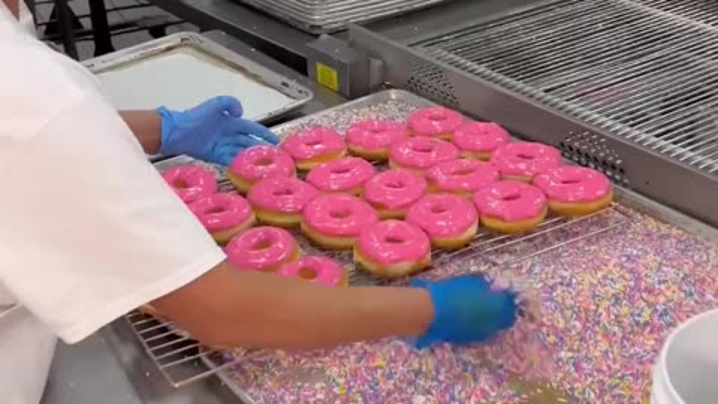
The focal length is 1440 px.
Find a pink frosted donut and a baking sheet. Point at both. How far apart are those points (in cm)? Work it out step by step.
Pink frosted donut: at (337, 220), depth ≈ 180.3 cm
Baking sheet: at (193, 78), depth ≈ 223.1 cm
Gap across the image ≈ 31.4 cm
Depth gap = 223.1 − 180.3 = 42.8 cm
Distance = √(gap across the image² + depth gap²) = √(31.4² + 42.8²) = 53.1 cm
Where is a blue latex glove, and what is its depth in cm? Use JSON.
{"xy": [211, 130], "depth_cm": 194.8}
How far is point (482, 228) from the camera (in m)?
1.832
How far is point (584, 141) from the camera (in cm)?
192.6
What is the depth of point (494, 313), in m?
1.526
